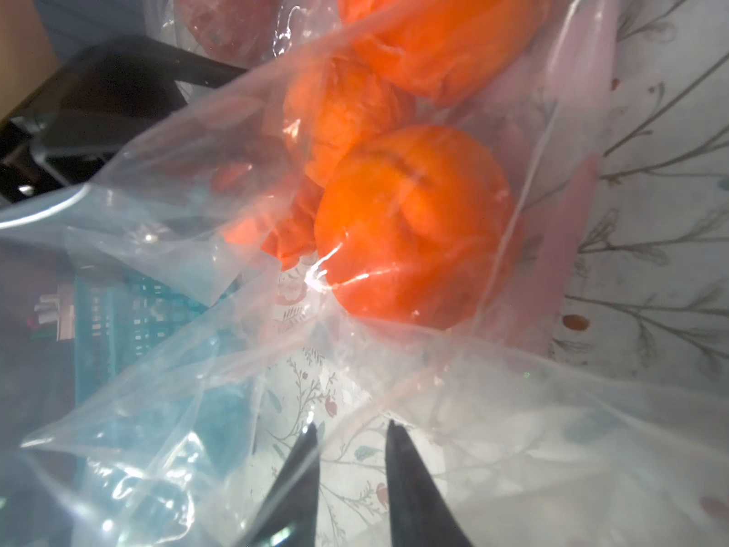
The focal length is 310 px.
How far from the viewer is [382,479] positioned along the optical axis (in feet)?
0.596

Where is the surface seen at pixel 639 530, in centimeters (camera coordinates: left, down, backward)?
(-9.2, 8.0, -10.7)

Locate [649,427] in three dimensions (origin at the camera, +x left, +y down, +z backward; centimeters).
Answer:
(-9.4, 4.8, -10.5)

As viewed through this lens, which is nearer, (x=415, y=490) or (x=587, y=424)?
(x=415, y=490)

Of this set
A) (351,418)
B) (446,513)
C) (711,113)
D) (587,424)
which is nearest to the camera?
(446,513)

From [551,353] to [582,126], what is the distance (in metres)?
0.081

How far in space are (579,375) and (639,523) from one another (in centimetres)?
4.6

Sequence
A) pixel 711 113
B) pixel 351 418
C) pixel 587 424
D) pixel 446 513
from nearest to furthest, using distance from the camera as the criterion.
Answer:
pixel 446 513 → pixel 711 113 → pixel 587 424 → pixel 351 418

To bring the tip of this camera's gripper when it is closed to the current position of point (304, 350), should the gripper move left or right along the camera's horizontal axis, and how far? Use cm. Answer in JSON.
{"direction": "left", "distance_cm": 4.3}

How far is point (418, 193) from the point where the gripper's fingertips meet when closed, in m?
0.076

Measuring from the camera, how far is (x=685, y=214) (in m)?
0.099

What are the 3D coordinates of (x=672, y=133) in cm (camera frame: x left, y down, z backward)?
(-9.9, -4.2, -10.1)

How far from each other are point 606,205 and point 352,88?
0.099 m

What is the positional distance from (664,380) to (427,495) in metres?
0.092

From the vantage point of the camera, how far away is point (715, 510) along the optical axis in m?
0.096

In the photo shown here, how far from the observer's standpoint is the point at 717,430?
96mm

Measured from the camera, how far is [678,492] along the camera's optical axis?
3.98 inches

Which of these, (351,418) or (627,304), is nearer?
(627,304)

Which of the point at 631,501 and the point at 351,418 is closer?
the point at 631,501

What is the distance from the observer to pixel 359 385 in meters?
0.189

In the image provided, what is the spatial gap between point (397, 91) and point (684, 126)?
0.300ft

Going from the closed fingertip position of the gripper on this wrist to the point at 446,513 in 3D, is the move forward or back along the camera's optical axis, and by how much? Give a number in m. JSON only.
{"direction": "back", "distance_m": 0.033}

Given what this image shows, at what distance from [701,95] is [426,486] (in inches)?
5.27

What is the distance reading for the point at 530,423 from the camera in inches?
5.07

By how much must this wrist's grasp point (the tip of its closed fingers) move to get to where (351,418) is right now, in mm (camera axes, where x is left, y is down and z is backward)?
(6, 37, -100)

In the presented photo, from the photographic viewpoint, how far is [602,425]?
0.113 m

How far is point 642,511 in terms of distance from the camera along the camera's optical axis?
107mm
